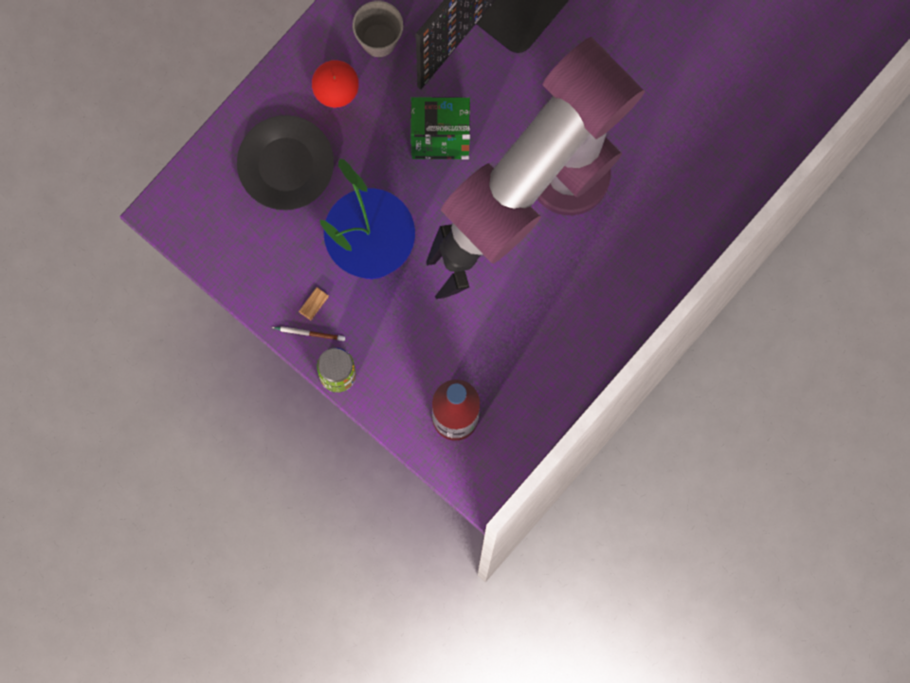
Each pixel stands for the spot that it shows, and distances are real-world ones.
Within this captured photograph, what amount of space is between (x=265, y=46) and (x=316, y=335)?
1.048 m

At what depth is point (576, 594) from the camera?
5521mm

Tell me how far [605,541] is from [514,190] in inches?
54.09

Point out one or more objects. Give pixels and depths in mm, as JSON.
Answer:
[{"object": "pen", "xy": [311, 333], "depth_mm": 4814}, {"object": "bottle", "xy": [455, 410], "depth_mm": 4569}]

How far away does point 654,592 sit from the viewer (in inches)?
217.41

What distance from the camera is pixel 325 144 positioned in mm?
4855

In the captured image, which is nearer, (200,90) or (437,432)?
(437,432)

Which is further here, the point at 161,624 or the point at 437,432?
the point at 161,624

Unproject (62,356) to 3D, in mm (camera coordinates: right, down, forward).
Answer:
(-758, 28, 5586)

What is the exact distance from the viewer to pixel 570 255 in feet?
15.895

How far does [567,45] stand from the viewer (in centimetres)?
490.1

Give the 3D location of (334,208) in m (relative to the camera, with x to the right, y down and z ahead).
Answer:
(-0.197, -0.217, 4.718)

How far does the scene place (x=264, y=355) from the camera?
5.588 meters

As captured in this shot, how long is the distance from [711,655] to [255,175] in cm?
136.5

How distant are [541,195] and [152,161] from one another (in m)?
1.107

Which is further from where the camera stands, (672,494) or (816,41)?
(672,494)

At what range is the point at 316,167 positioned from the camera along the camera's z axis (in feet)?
15.940

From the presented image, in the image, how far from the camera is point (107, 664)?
549.5 centimetres
